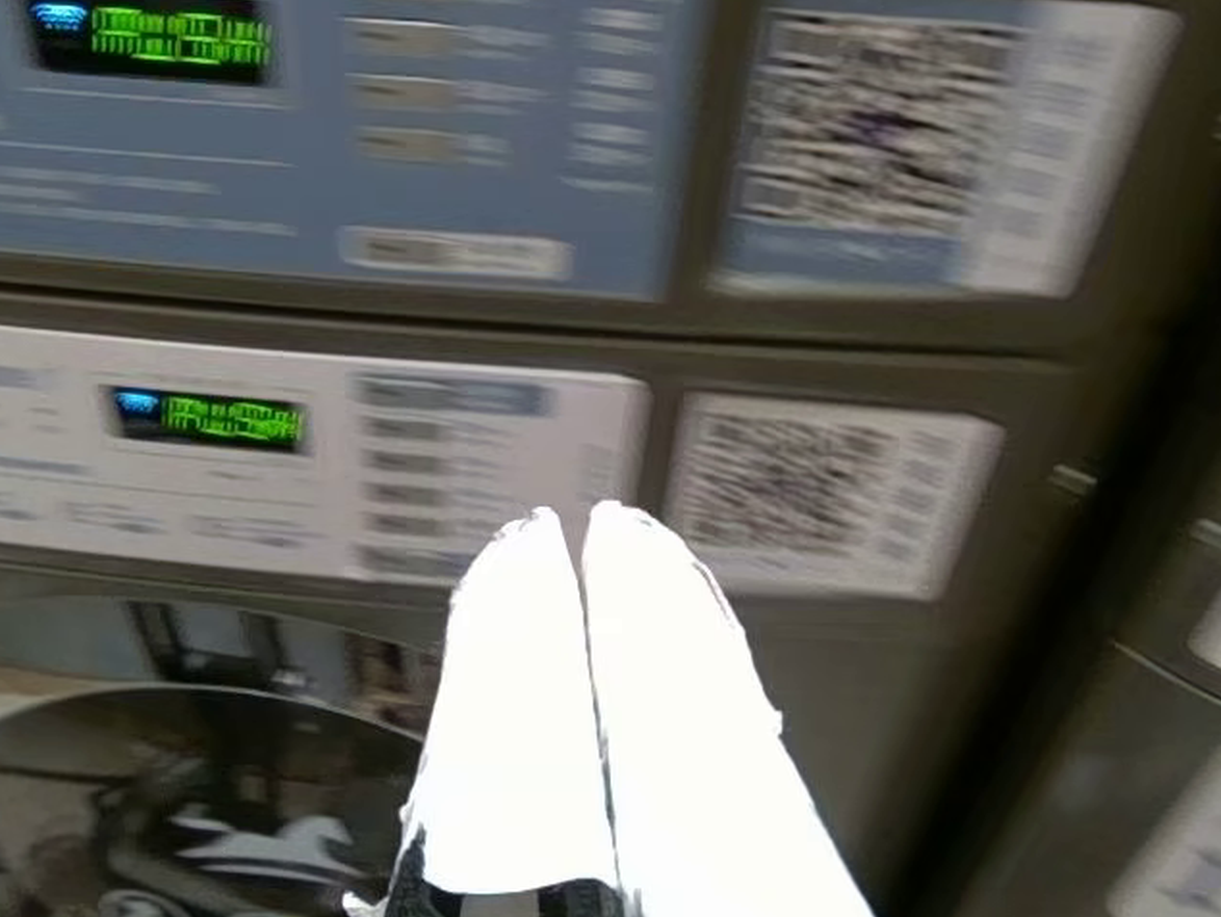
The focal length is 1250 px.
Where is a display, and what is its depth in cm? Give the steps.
Location: (104, 33)
Edge pixels: (27, 27), (271, 43)
Size in pixels = sqrt((271 - 27)**2 + (43 - 27)**2) = 245 px
Actual size ~ 6.8 cm
Distance = focal length * actual size / size in pixels = 1250 * 6.8 / 245 = 34.7 cm
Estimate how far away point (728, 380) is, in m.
0.41
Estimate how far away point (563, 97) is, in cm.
34.1
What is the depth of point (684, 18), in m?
0.33
